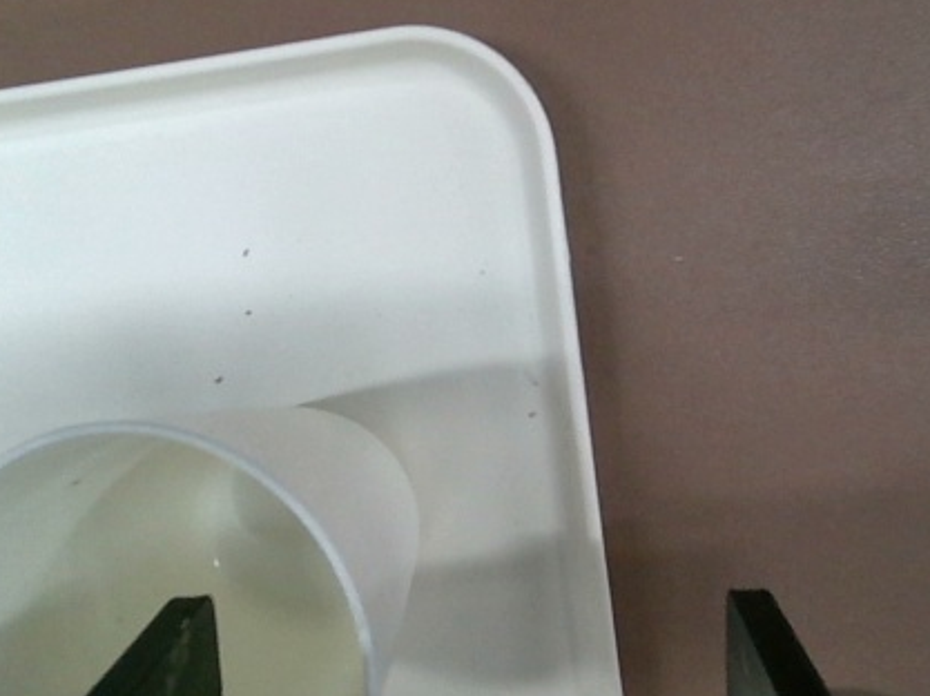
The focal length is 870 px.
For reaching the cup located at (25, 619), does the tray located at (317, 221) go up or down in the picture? Down.
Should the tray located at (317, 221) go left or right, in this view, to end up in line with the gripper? Right.
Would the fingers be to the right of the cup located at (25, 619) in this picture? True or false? True.
